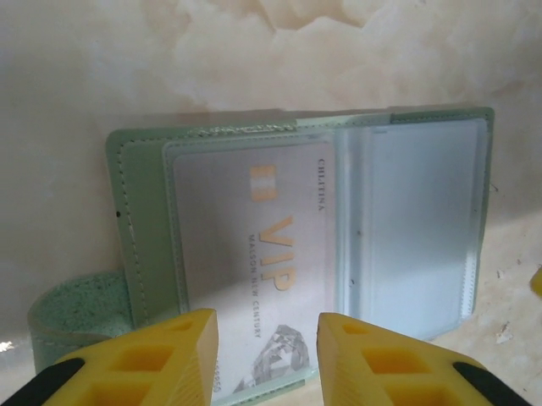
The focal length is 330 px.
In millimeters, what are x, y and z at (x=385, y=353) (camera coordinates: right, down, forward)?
(26, 32, 70)

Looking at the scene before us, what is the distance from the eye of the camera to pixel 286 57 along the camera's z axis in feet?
0.36

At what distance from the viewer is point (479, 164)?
0.15m

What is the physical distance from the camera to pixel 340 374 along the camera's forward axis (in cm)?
6.9

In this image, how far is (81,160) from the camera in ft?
0.30

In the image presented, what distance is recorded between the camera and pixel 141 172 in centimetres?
9.5

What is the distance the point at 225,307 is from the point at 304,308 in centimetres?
3.1

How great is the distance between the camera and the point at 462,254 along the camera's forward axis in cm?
15.5

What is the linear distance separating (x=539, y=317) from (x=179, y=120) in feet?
0.81

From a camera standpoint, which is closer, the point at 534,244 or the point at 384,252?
the point at 384,252

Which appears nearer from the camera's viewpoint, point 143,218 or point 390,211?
point 143,218

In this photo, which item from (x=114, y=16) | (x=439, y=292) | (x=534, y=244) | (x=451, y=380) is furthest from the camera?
(x=534, y=244)

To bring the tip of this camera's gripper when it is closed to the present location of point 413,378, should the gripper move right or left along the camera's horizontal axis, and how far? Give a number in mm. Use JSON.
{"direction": "right", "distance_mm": 26}

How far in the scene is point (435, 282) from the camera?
0.15m

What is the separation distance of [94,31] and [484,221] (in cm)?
18.2

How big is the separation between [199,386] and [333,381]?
0.03m

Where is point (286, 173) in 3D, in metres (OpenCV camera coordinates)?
(0.007, -0.011, 0.110)

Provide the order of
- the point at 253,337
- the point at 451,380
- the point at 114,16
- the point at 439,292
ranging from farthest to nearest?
the point at 439,292
the point at 253,337
the point at 114,16
the point at 451,380

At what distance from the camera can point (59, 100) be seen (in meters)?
0.09

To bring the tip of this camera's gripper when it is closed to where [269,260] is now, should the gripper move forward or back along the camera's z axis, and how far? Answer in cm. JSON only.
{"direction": "forward", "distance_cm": 1.9}

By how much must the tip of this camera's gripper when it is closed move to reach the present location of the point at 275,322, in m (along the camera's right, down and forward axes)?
(0.003, 0.007, 0.025)

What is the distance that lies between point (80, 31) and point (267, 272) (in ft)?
0.29

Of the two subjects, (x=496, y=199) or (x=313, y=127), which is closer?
(x=313, y=127)

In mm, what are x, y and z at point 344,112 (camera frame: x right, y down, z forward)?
(29, -34, 122)

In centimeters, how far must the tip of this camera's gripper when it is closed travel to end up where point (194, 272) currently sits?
2.8

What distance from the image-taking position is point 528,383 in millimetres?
217

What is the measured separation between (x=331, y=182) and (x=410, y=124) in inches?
1.70
